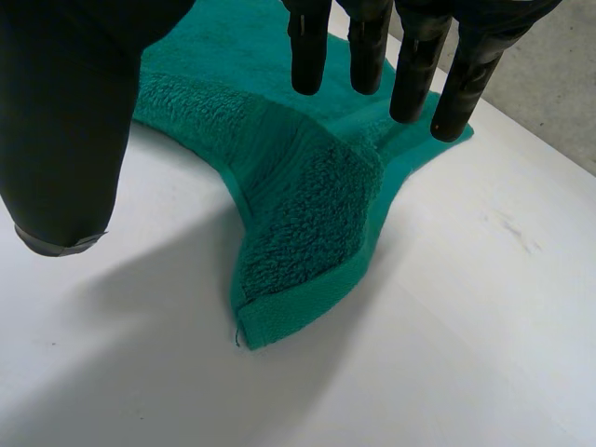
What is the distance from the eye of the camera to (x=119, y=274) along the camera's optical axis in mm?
143

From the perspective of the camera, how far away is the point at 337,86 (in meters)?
0.354

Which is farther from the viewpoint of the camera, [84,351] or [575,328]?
[575,328]

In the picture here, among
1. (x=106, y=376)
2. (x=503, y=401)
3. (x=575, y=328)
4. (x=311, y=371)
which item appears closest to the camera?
(x=106, y=376)

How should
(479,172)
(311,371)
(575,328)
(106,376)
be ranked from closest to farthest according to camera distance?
(106,376), (311,371), (575,328), (479,172)

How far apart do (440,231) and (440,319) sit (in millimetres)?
78

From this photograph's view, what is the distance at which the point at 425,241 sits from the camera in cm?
24.1

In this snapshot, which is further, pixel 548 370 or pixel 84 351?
pixel 548 370

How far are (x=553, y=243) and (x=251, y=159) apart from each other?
28.5cm

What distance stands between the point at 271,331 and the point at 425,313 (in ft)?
0.309

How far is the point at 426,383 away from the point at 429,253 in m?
0.090

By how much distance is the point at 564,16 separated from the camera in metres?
0.522

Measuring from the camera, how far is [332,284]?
15.8 cm

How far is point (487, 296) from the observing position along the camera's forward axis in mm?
228

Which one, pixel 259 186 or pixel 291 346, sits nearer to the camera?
pixel 291 346

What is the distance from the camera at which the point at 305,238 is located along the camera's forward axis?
0.156 metres

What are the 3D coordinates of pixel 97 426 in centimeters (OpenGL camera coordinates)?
(-5.9, -6.2, -10.8)

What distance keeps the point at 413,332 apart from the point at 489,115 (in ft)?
1.594

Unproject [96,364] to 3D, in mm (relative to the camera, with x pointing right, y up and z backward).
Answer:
(-65, -47, -119)

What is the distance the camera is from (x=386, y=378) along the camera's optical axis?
159mm

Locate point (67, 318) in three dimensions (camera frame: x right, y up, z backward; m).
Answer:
(-0.078, -0.034, -0.125)

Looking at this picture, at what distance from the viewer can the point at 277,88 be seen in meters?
0.304

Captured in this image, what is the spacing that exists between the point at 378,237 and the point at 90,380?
0.533 ft
